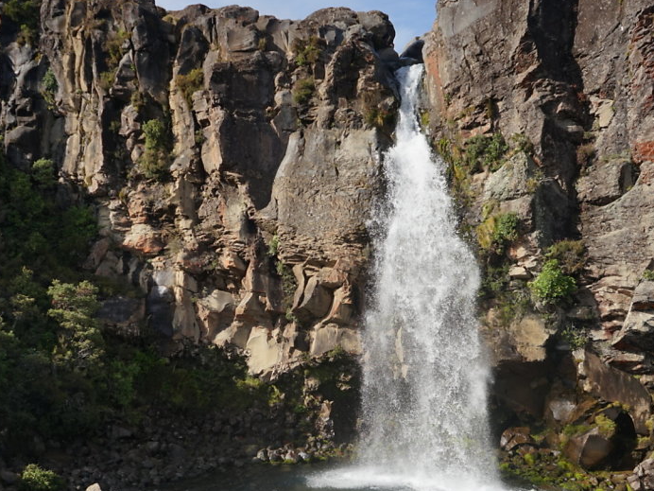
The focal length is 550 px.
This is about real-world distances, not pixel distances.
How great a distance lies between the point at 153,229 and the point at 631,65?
900 inches

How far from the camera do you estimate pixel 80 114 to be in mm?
31110

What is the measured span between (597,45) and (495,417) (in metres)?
16.6

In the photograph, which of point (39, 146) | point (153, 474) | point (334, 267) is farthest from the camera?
point (39, 146)

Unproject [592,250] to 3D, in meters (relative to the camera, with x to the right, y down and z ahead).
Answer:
(10.65, 0.22, 23.43)

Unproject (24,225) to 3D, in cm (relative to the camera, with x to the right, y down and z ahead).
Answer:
(-1586, -106, 2742)

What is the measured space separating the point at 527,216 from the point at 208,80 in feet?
55.0

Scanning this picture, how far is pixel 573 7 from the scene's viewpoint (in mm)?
26483

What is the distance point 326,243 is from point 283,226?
2342 millimetres

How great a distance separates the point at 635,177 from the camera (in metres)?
23.4

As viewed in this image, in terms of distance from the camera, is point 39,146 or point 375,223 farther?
point 39,146

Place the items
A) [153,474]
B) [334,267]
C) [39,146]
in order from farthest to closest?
[39,146] > [334,267] > [153,474]

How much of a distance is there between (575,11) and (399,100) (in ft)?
27.8

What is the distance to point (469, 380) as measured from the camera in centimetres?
2359

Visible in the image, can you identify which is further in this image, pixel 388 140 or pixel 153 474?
pixel 388 140

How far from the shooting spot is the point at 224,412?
976 inches

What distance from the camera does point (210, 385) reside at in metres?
25.4

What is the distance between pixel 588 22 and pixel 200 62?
19.0 m

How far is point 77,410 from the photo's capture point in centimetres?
2048

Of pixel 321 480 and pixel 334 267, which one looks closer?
pixel 321 480

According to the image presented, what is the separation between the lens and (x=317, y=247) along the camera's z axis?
85.7 ft

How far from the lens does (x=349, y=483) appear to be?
20639 millimetres

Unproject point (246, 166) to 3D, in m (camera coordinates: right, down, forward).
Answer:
(-4.13, -3.96, 27.68)
